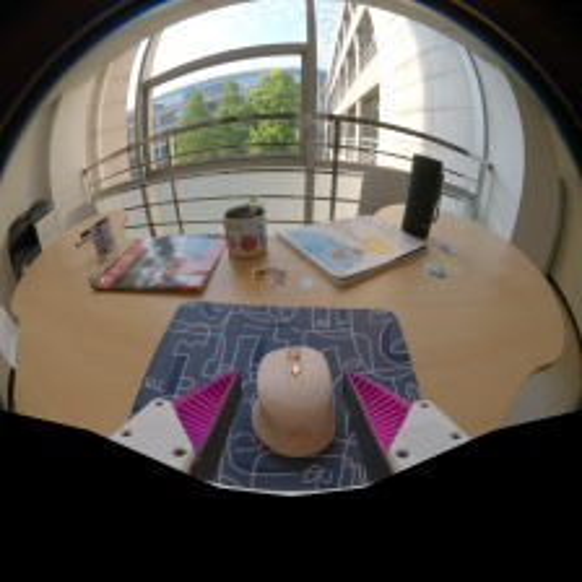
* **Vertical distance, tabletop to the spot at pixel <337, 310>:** 0 millimeters
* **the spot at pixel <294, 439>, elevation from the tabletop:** 31 millimeters
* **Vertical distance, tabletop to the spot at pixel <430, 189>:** 133 millimeters
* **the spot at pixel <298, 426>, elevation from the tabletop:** 46 millimeters
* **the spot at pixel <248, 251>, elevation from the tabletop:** 27 millimeters
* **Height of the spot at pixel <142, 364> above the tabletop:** 0 millimeters
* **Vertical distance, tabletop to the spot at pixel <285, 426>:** 43 millimeters
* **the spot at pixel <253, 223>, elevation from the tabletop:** 74 millimeters
